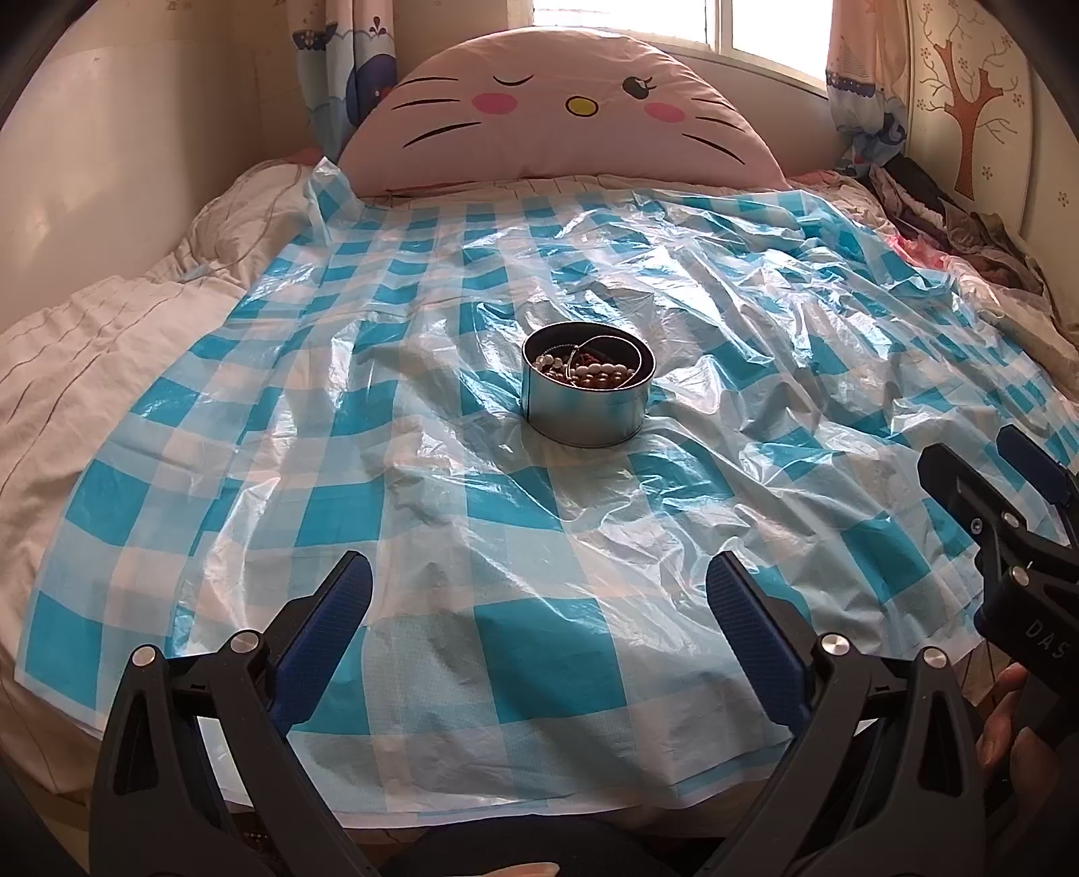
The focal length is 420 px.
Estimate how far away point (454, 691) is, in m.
0.152
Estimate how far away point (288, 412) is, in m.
0.303
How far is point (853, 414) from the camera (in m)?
0.293
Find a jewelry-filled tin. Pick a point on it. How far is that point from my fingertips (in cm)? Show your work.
Where the fingertips would meet: pixel (535, 547), depth ≈ 13.1 cm
Jewelry-filled tin: pixel (585, 405), depth ≈ 27.1 cm
Ahead = object depth - fingertip depth = 27.1 - 13.1 = 14.0 cm
Right of the fingertips ≈ 3.3 cm
Down from the fingertips ≈ -5.7 cm
Straight-line distance = sqrt(ahead^2 + right^2 + down^2) = sqrt(14.0^2 + 3.3^2 + (-5.7)^2) = 15.5 cm
